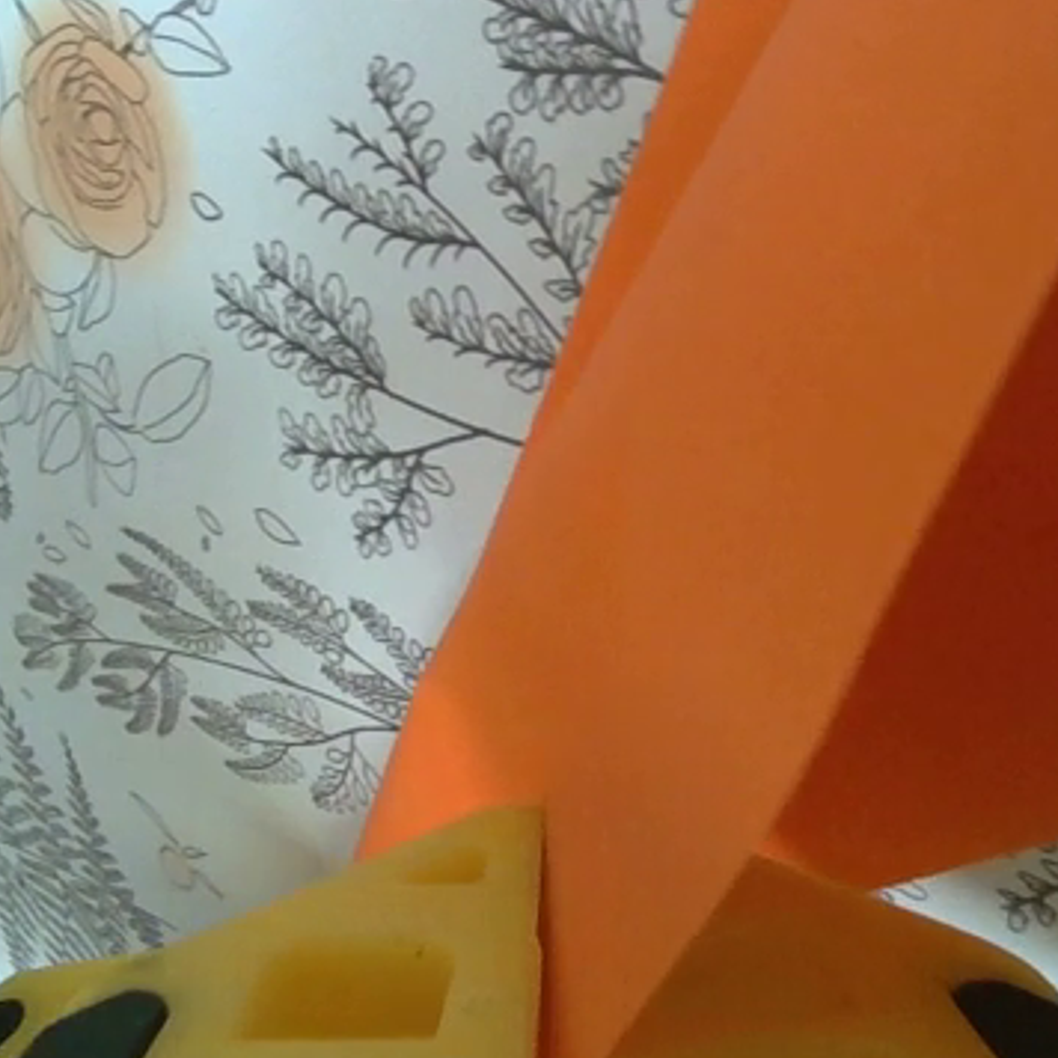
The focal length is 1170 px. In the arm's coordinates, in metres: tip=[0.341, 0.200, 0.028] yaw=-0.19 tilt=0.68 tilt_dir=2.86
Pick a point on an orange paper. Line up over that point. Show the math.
Orange paper: at (997, 485)
Going straight down, the gripper lands at: (672, 745)
Offset right in the image ≈ 0.028 m
Offset up in the image ≈ 0.037 m
Image right, in the arm's axes = (cos(yaw), sin(yaw)) = (cos(-0.19), sin(-0.19)) = (0.982, -0.189)
Image up, in the arm's axes = (-sin(yaw), cos(yaw)) = (0.189, 0.982)
Move = offset right · image right + offset up · image up = 0.028 · (0.982, -0.189) + 0.037 · (0.189, 0.982) = (0.034, 0.031) m
Goal = tip + move = (0.341, 0.200) + (0.034, 0.031) = (0.375, 0.231) m
Distance to move = √(0.034² + 0.031²) = 0.046 m
Already lined up (within 0.02 m)? 0.046 ≥ 0.02, so no
